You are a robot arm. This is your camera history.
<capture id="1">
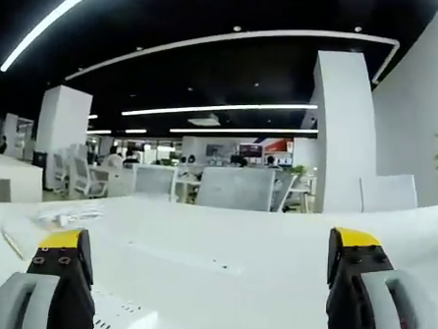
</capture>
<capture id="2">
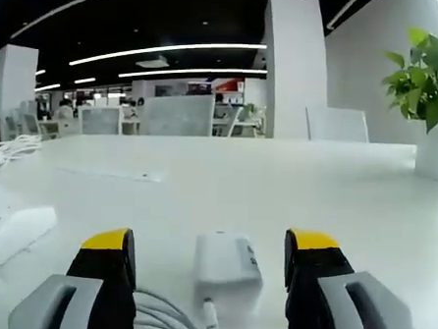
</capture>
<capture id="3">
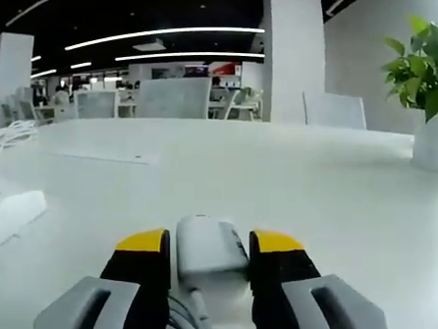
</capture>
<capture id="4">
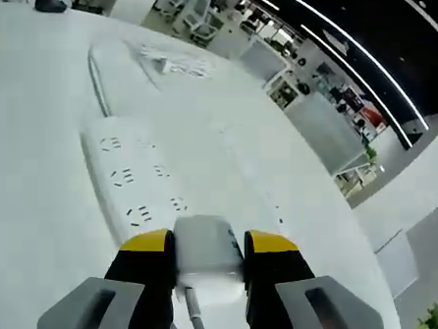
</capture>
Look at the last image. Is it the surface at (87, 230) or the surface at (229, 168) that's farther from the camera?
The surface at (229, 168).
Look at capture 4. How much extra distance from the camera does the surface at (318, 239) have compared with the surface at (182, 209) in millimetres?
211 mm.
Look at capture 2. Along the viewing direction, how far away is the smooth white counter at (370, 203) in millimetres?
233 mm.
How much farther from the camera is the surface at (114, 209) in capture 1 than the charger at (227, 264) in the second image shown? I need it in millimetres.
622 mm.
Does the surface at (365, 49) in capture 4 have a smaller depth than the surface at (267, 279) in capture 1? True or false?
False.
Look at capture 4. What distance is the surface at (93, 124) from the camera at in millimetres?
212 mm.
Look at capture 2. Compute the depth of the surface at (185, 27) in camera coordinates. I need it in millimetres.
3086 mm.
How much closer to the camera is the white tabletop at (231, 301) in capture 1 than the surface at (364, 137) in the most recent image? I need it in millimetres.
3074 mm.
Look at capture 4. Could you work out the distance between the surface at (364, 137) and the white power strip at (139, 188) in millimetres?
4325 mm.
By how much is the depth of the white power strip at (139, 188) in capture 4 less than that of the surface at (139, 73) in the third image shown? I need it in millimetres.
3777 mm.
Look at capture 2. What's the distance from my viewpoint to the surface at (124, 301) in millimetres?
66 mm.
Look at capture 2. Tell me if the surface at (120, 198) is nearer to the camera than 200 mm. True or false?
False.
